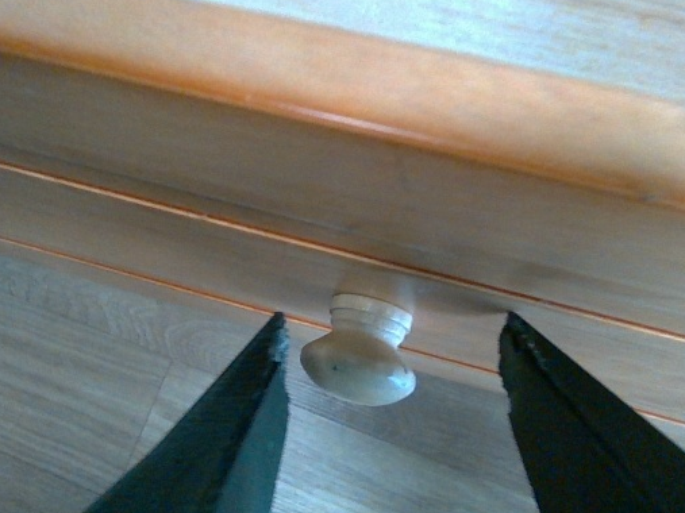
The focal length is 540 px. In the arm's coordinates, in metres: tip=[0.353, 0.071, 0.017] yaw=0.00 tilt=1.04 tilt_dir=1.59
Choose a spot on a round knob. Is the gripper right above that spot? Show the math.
Round knob: pixel (357, 363)
Spot straight below the gripper: (381, 338)
Error right in the picture: about -0.005 m
Error up in the picture: about -0.005 m
Picture right, in the arm's axes = (cos(yaw), sin(yaw)) = (cos(0.00), sin(0.00)) = (1.000, 0.000)
Picture up, in the arm's axes = (-sin(yaw), cos(yaw)) = (0.000, 1.000)
Move = error right * picture right + error up * picture up = -0.005 * (1.000, 0.000) + (-0.005) * (0.000, 1.000) = (-0.005, -0.005) m
New position = tip + move = (0.353, 0.071) + (-0.005, -0.005) = (0.348, 0.066) m
Length of the move = sqrt((-0.005)^2 + (-0.005)^2) = 0.007 m
Lined up (within 0.02 m)? 0.007 < 0.02, so yes
